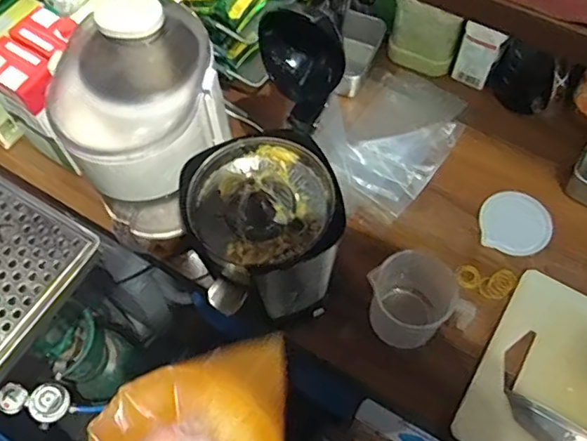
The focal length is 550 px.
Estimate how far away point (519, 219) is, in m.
0.79
